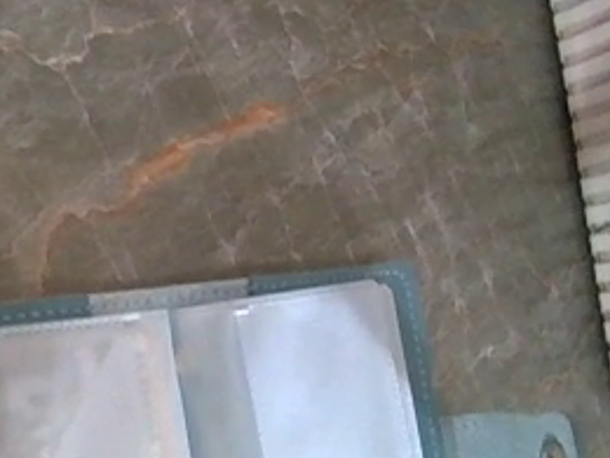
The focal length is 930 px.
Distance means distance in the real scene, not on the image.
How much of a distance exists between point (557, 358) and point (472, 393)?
47 mm

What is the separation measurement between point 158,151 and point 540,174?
15.6 cm

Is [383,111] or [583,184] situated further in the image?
[583,184]

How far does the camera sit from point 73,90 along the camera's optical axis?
0.189 metres

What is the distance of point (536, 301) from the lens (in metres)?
0.298

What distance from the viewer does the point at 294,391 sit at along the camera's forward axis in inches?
7.90

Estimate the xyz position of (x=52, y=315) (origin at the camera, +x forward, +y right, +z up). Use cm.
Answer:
(16.6, -4.7, -1.6)

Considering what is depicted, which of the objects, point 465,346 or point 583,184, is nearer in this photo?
point 465,346

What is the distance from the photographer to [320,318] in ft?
0.695

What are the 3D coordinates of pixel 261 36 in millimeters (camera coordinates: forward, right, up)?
(233, -11, 48)

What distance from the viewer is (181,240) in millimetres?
201

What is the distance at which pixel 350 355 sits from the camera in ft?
0.712

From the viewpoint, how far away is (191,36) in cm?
21.6

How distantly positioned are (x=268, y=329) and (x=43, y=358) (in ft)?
0.182

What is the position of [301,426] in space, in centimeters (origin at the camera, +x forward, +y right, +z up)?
(20.0, -0.1, -4.3)

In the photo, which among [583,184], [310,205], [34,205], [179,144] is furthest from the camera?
[583,184]

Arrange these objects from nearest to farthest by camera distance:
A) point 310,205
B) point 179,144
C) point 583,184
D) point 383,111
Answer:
1. point 179,144
2. point 310,205
3. point 383,111
4. point 583,184

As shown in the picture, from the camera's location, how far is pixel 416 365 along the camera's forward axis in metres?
0.240

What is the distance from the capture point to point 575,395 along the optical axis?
0.997ft

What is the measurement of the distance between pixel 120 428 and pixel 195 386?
0.021 meters

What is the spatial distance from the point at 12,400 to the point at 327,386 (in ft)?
0.257

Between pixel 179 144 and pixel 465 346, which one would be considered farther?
pixel 465 346
